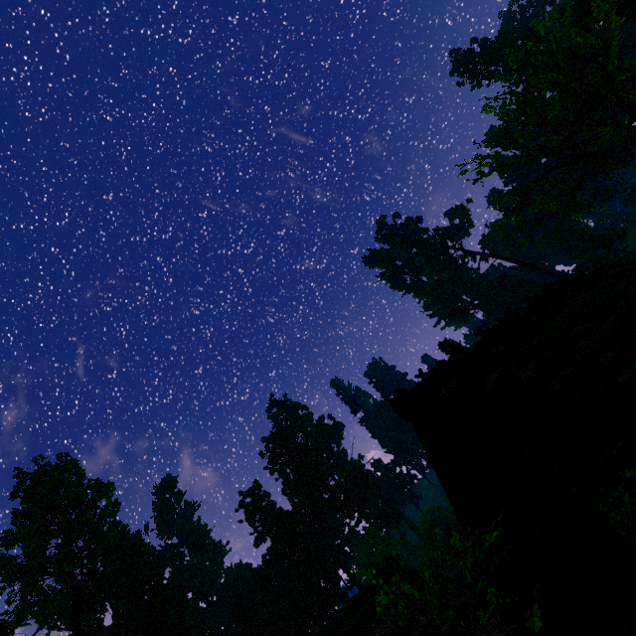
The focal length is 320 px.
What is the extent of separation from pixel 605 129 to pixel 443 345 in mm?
40282

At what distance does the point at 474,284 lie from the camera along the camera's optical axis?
76.1 m

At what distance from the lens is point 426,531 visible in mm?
46938

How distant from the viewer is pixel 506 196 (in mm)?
17281

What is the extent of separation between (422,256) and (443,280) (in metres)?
7.82

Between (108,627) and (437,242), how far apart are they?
9584 cm

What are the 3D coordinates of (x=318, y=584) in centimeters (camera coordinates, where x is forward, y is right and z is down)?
(4853, 8, 4072)

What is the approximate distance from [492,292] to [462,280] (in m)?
8.50

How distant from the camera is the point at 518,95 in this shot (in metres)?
16.0

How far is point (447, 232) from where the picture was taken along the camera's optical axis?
76.5m

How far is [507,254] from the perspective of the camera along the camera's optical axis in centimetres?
6800

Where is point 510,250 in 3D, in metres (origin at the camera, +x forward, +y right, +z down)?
(68.12, 41.19, -14.37)

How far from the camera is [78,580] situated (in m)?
39.7

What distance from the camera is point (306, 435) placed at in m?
77.9

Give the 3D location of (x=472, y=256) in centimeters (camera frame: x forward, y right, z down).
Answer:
(7994, 3884, -1536)

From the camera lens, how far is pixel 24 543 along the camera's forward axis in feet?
137
